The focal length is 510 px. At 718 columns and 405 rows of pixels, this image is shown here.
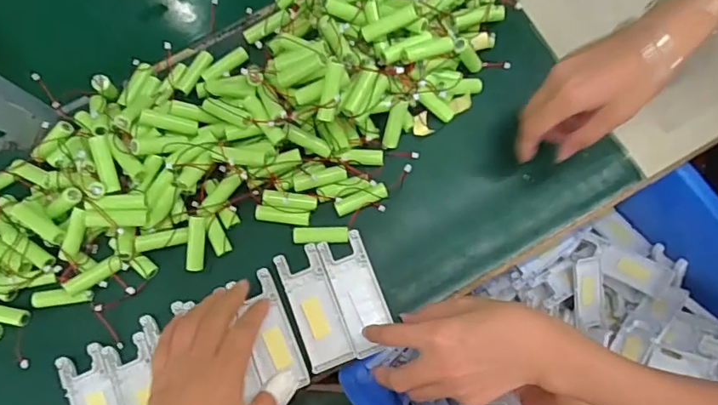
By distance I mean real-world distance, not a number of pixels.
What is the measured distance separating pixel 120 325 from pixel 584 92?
429 mm

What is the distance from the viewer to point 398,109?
46.4cm

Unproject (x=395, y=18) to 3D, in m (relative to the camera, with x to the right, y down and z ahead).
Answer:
(0.032, -0.161, 0.445)

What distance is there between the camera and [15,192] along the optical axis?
491 mm

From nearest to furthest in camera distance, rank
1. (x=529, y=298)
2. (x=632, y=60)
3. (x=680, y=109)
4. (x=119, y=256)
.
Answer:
(x=632, y=60)
(x=119, y=256)
(x=680, y=109)
(x=529, y=298)

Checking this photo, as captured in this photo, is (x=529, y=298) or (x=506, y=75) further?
(x=529, y=298)

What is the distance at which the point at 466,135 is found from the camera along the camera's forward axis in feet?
1.60

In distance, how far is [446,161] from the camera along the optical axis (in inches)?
19.12

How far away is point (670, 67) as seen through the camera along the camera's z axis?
0.36m

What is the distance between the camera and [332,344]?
0.45m

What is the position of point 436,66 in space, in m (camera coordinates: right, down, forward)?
(0.074, -0.128, 0.482)

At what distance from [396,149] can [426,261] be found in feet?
0.36

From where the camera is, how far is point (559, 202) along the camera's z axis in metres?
0.48

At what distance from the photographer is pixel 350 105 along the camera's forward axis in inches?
17.51

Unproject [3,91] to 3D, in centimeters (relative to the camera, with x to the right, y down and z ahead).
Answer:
(-29.6, -9.3, 42.6)

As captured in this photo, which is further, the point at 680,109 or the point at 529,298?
the point at 529,298

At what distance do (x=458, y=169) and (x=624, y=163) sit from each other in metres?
0.16

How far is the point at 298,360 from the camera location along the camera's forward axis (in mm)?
439

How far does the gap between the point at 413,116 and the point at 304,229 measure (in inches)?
5.84

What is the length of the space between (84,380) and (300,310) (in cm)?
19.8

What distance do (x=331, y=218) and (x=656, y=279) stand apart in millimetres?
404

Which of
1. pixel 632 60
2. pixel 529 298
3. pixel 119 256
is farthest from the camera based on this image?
pixel 529 298

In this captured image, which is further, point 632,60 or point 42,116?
point 42,116
